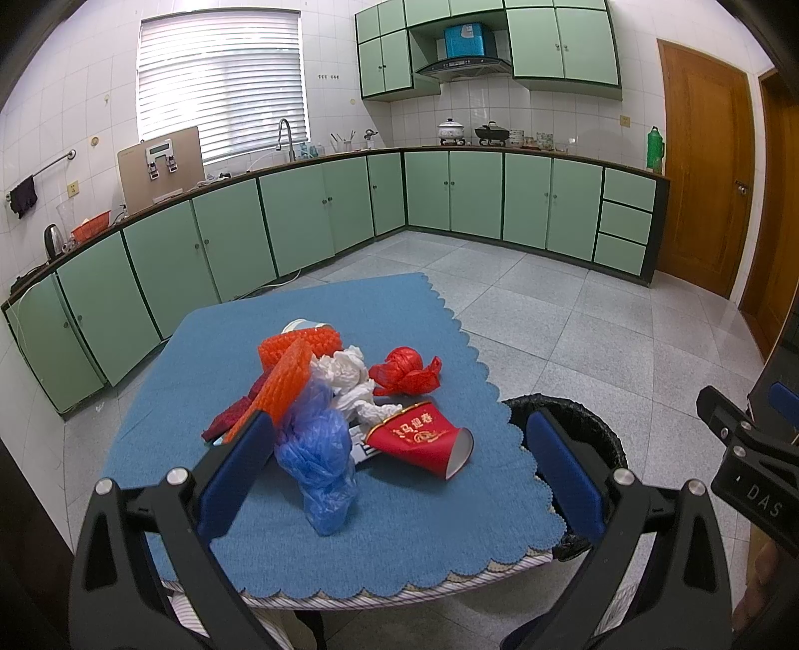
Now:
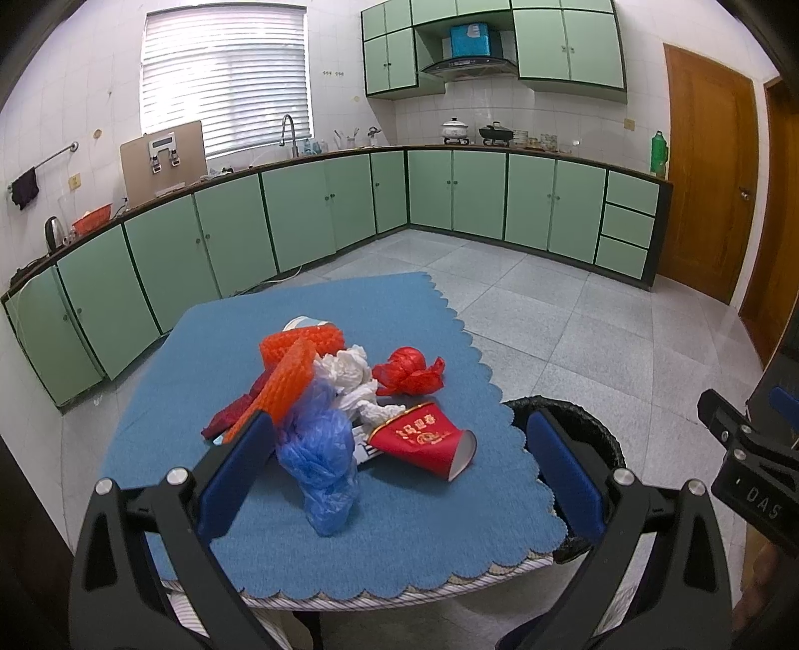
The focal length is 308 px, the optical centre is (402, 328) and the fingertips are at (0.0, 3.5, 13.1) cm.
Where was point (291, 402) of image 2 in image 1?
[289, 402]
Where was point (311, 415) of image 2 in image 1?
[308, 416]
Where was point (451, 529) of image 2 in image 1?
[450, 528]
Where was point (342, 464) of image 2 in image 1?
[340, 463]
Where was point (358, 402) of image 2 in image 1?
[355, 402]
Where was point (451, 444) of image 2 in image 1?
[448, 442]
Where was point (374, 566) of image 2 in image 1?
[374, 565]
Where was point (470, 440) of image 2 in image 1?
[467, 438]
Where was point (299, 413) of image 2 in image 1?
[297, 413]
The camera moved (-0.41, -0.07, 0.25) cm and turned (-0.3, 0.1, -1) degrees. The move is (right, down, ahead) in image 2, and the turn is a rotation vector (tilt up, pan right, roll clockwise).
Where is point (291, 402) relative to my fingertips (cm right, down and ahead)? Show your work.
Match in image 1: (289, 402)
Lens distortion: small
With the camera's turn undone = (289, 402) rotated by (0.3, -0.1, 1) degrees = (287, 398)
Parallax in x = 287 − 291 = -4 px, too small to triangulate
Depth ≈ 24.1 cm
Right of the camera ≈ -9.3 cm
Down from the camera ≈ 6.2 cm
Offset = (right, down, depth) − fingertips = (-9.3, 6.2, 24.1) − (0.0, 3.5, 13.1) = (-9.3, 2.7, 11.0) cm
Would closing now pinch that exact spot? no
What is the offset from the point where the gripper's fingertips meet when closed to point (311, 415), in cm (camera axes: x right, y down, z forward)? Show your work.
Match in image 1: (308, 416)
Lens distortion: small
With the camera's turn undone = (308, 416) rotated by (0.3, -0.1, 1) degrees = (306, 413)
Parallax in x = 306 − 311 = -5 px, too small to triangulate
Depth ≈ 25.9 cm
Right of the camera ≈ -8.1 cm
Down from the camera ≈ 7.8 cm
Offset = (right, down, depth) − fingertips = (-8.1, 7.8, 25.9) − (0.0, 3.5, 13.1) = (-8.1, 4.3, 12.8) cm
Would closing now pinch that exact spot? no
